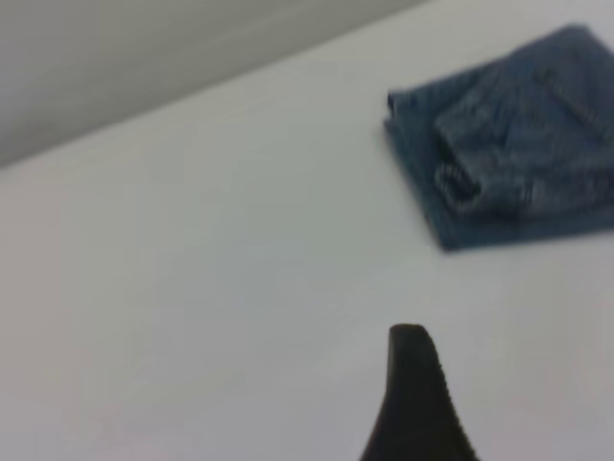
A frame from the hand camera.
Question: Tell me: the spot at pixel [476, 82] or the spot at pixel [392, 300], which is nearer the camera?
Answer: The spot at pixel [392, 300]

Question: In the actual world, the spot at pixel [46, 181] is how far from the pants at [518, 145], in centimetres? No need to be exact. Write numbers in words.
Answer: Fifty-four centimetres

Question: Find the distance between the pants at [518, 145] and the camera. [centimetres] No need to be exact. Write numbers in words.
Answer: Sixty-three centimetres

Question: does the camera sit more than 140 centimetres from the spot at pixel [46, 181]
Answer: No

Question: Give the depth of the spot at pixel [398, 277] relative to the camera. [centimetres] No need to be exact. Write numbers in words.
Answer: Fifty-eight centimetres

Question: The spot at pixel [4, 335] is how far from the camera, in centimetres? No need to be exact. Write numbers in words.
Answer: Sixty centimetres

